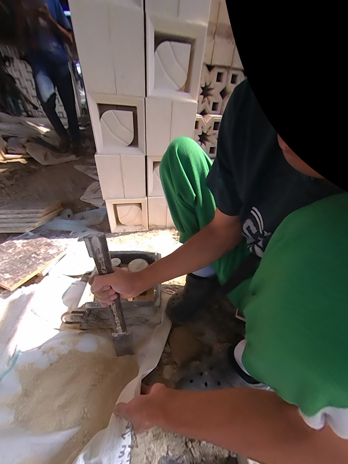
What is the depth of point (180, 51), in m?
0.596
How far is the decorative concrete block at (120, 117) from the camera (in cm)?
68.8
